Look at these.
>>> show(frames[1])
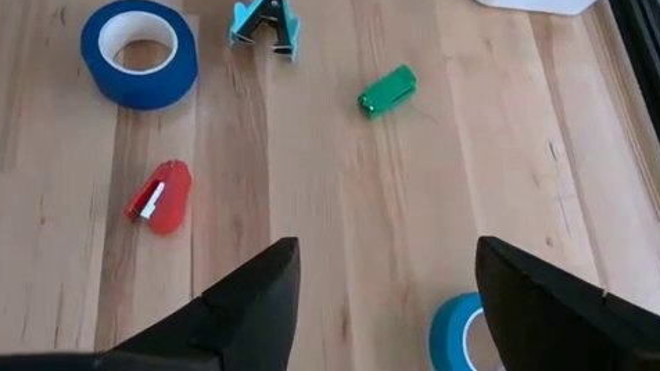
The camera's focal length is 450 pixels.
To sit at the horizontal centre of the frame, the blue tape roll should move right.
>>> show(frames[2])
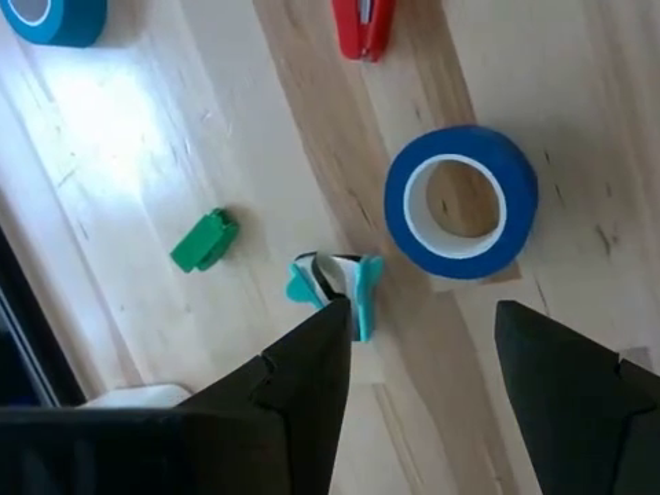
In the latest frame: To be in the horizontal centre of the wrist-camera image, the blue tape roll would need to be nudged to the left.
